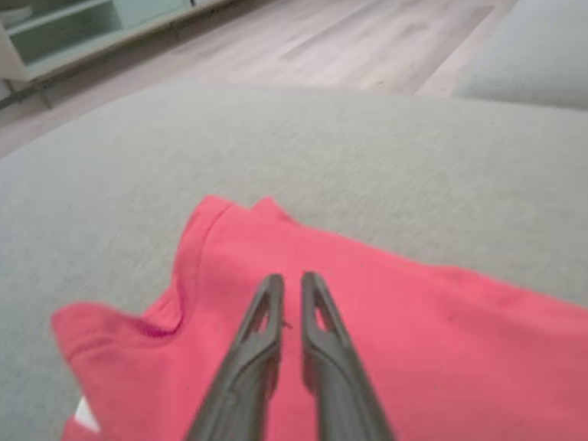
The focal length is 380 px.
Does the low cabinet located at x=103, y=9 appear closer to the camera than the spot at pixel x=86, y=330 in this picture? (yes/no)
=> No.
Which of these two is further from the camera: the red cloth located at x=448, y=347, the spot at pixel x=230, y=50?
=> Between the red cloth located at x=448, y=347 and the spot at pixel x=230, y=50, the one lying at greater depth is the spot at pixel x=230, y=50.
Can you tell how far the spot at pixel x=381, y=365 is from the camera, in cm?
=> The spot at pixel x=381, y=365 appears at a camera distance of 11.8 cm.
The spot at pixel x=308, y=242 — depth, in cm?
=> Relative to the camera, the spot at pixel x=308, y=242 sits at a depth of 17.2 cm.
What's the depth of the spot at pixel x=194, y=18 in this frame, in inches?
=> Looking through the camera, the spot at pixel x=194, y=18 is about 107.0 in away.
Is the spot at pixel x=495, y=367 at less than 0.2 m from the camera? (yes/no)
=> Yes.
